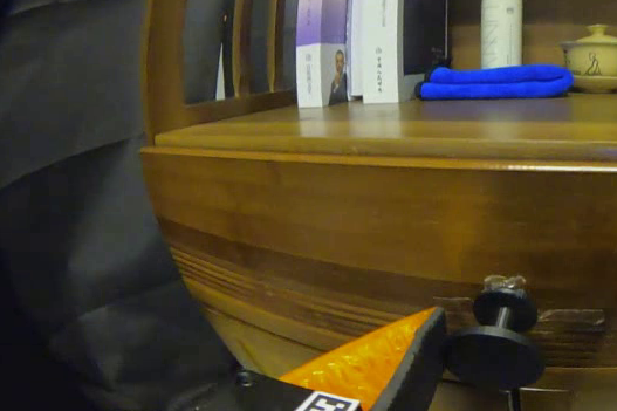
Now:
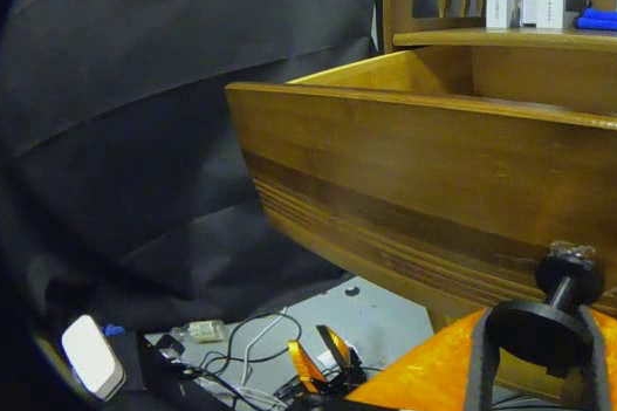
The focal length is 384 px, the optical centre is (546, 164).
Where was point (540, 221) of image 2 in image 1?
moved
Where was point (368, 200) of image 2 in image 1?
moved
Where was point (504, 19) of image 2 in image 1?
[318, 93]
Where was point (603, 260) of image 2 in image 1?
moved
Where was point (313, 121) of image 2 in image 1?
moved
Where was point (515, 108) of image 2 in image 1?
moved
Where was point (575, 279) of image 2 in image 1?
moved
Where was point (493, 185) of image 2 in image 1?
moved
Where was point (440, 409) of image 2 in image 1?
on the gripper
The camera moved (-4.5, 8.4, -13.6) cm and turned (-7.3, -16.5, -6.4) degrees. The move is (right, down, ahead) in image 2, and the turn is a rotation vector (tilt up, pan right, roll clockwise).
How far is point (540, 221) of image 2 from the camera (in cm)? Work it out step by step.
Match in image 1: it moved, so can't triangulate
Estimated depth: about 14.1 cm
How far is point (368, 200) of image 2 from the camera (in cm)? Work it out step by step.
Match in image 1: it moved, so can't triangulate
Estimated depth: about 17.9 cm
